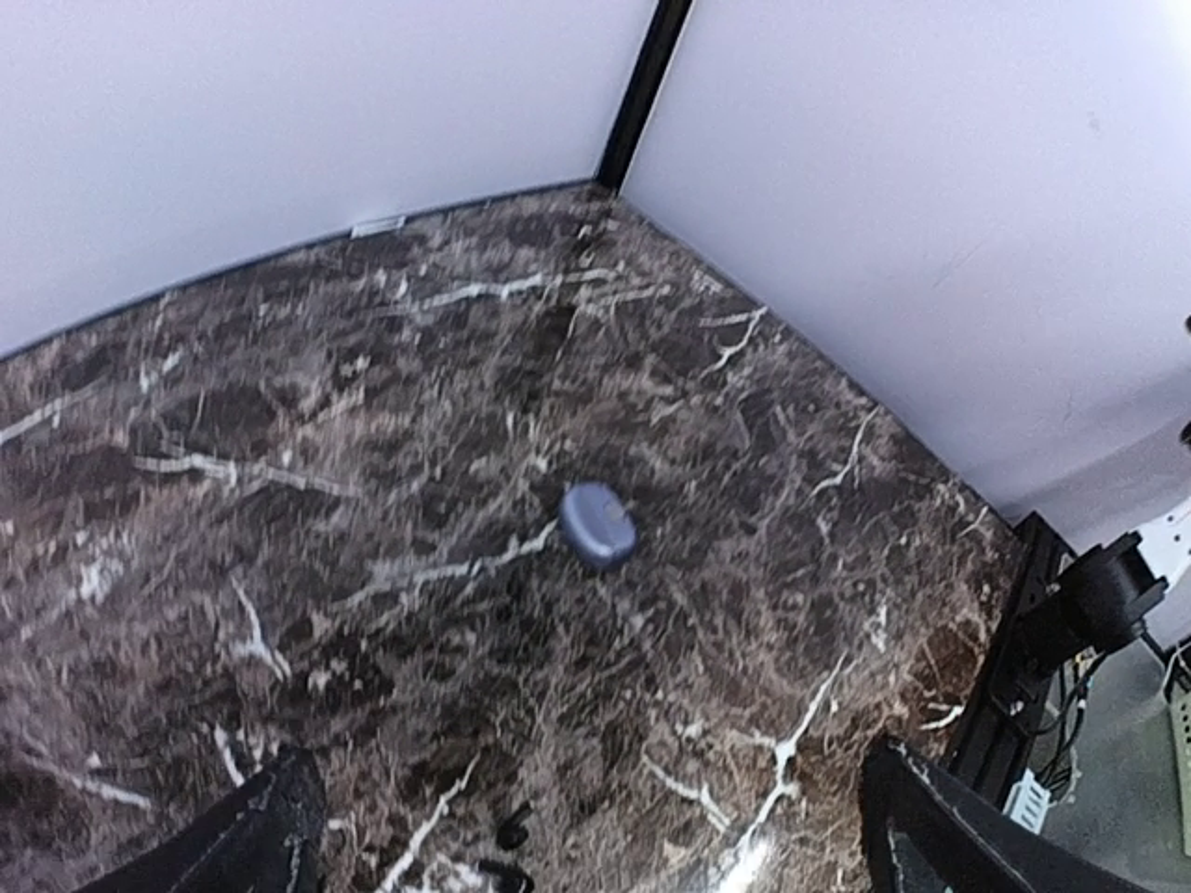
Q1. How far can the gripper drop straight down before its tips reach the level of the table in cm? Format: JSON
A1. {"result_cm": 25.6}

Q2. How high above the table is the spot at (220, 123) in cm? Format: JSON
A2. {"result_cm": 13.4}

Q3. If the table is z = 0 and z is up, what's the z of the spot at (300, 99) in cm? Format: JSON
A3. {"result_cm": 14.2}

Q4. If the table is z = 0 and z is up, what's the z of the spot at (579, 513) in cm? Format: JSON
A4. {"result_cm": 2.4}

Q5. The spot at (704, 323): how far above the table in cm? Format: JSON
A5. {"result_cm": 0.0}

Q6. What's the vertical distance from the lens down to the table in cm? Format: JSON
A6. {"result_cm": 35.6}

